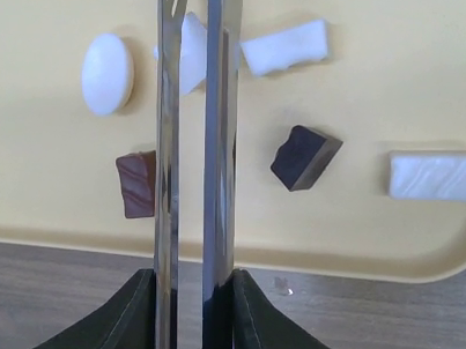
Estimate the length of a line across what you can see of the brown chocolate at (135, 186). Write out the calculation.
Physical span ≈ 3.3 cm
Opposite edges: (135, 153), (135, 217)
Apparent span = 217 - 153 = 64 px
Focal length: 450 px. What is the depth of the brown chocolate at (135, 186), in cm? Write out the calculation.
Depth = focal length · physical span / apparent span = 450 · 3.3 / 64 = 23.2 cm
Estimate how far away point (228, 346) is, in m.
0.123
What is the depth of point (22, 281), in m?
0.301
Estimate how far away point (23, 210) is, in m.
0.284
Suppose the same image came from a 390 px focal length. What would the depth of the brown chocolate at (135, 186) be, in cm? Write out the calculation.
Depth = focal length · physical span / apparent span = 390 · 3.3 / 64 = 20.1 cm
